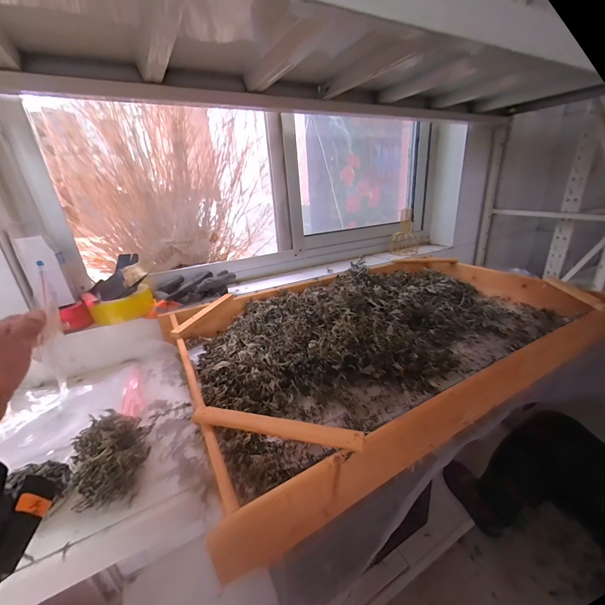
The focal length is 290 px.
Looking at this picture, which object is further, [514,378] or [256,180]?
[256,180]

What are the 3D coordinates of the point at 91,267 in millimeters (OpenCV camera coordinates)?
(-595, -96, 869)

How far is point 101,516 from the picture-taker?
34.5 centimetres

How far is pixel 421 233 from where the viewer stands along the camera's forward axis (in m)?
1.203

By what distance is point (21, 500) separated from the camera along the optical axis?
24.8cm

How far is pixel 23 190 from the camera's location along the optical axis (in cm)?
60.1

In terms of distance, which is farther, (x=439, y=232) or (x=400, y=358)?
(x=439, y=232)

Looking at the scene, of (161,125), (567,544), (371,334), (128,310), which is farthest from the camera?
(567,544)

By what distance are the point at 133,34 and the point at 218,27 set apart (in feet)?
1.228

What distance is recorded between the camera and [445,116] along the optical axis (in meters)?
0.985

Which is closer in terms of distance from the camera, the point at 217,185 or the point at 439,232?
the point at 217,185

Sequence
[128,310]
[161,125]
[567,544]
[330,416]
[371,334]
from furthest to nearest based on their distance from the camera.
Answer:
[567,544] → [161,125] → [128,310] → [371,334] → [330,416]

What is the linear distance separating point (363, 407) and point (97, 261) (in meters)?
0.841

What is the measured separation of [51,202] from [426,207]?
1.132 metres

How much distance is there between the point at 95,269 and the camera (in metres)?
0.872

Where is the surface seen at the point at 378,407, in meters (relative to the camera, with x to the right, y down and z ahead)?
(0.118, 0.163, 0.446)

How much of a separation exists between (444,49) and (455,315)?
695 millimetres

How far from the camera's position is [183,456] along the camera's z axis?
1.333 ft

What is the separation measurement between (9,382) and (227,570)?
25.7cm

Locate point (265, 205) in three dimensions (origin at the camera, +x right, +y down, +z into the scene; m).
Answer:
(-0.120, -0.317, 0.990)

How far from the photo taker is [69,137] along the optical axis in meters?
0.768

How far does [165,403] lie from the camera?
51.1cm

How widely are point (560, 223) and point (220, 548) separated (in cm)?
145.9
